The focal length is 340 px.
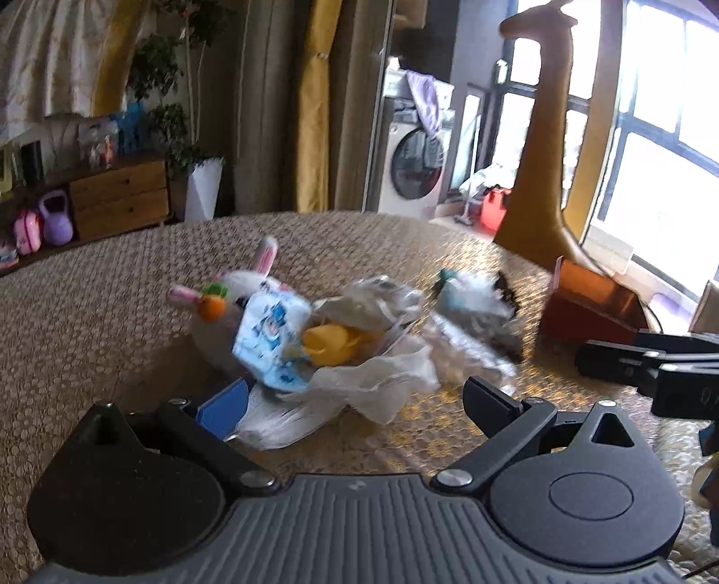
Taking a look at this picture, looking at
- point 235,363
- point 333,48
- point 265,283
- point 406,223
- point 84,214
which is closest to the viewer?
point 235,363

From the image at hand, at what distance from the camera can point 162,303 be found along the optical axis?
1.292 feet

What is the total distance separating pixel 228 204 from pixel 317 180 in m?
0.58

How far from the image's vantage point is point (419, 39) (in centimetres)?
186.0

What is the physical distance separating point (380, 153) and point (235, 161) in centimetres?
79.2

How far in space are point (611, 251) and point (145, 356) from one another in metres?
2.47

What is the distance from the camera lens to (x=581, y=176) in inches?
34.10

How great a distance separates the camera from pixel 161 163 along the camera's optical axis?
131.2 cm

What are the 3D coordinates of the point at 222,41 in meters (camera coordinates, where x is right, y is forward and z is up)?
(-0.689, 1.258, 1.336)

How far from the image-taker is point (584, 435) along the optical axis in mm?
66

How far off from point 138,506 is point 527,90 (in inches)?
119.77

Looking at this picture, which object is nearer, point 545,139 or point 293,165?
point 545,139

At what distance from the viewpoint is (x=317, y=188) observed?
166.6 centimetres

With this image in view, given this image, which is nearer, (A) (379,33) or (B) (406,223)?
(B) (406,223)

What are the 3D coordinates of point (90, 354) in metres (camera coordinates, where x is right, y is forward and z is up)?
(-0.306, 0.296, -0.065)

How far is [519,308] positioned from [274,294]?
1.203ft

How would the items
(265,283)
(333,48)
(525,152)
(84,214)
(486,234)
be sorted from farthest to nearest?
1. (486,234)
2. (333,48)
3. (84,214)
4. (525,152)
5. (265,283)

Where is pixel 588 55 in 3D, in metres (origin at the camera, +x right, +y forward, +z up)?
(1.699, 1.497, 1.769)

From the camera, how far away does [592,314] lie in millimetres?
378

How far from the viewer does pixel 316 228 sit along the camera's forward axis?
2.129 feet

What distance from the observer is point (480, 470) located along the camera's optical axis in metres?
0.06

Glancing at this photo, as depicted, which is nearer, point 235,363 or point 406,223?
point 235,363

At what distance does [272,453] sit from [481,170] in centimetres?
283.0
